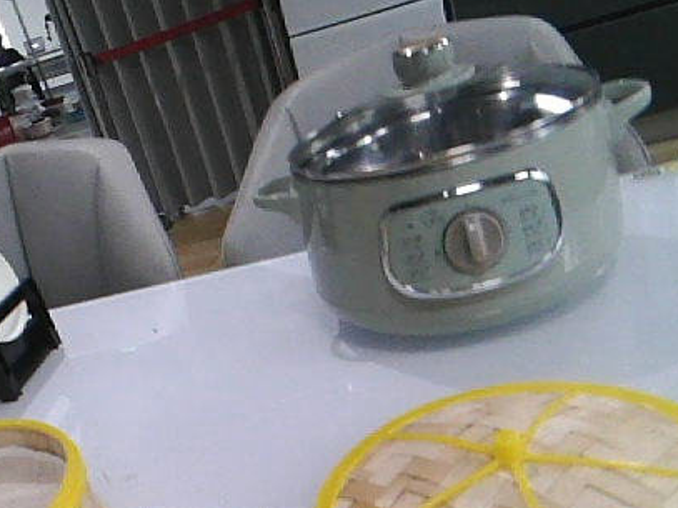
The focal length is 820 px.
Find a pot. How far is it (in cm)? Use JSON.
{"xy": [457, 207], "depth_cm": 55.3}
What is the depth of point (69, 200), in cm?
107.9
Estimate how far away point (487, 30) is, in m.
0.95
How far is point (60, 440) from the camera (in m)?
0.52
